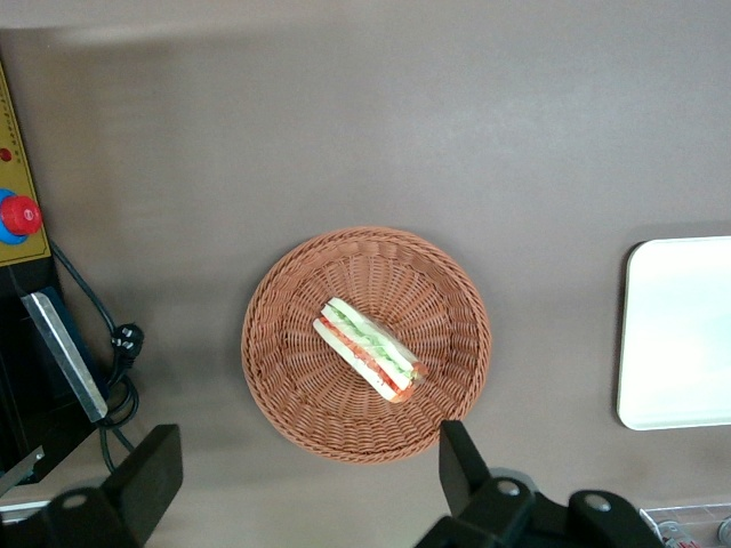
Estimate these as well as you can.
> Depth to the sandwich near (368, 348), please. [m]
0.482 meters.
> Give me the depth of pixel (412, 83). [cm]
52.0 centimeters.
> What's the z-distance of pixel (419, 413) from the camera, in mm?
570 millimeters.
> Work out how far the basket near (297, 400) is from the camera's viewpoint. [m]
0.565 meters.
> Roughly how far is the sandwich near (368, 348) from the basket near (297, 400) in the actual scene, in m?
0.146 meters.
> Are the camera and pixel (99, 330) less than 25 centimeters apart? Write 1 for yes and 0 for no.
0
